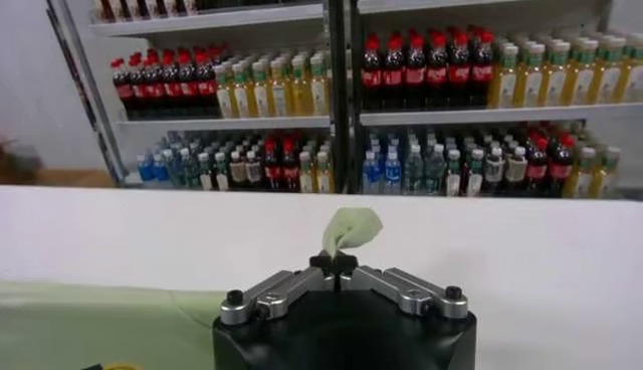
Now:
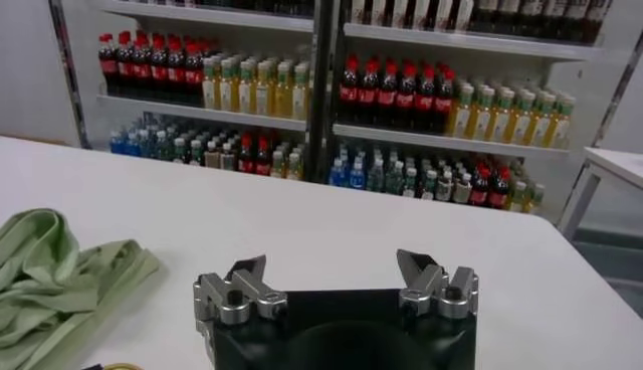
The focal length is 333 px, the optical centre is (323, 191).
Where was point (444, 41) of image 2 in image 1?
[471, 1]
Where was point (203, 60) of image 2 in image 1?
[214, 69]
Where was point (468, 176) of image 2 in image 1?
[521, 150]
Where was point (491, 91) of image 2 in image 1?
[541, 48]
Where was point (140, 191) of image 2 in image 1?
[145, 232]
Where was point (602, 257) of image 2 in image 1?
out of view
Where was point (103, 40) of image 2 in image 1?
[115, 66]
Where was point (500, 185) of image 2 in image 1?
[562, 155]
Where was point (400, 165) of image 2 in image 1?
[440, 148]
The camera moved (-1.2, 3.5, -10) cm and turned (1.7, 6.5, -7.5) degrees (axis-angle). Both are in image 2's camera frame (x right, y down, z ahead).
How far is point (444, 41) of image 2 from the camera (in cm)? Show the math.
Same point in image 1: (471, 1)
Lens distortion: small
Without the rotation = (471, 1) rotated by (-1.7, -6.5, 7.5) degrees = (447, 39)
Shift in x = 447 - 444 = 3 px, too small to triangulate
Estimated depth ≈ 114.2 cm
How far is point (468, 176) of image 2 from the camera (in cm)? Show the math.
Same point in image 1: (521, 150)
Lens distortion: small
Without the rotation = (521, 150) rotated by (-1.7, -6.5, 7.5) degrees = (475, 184)
Shift in y = 184 - 176 = 8 px, too small to triangulate
Estimated depth ≈ 129.8 cm
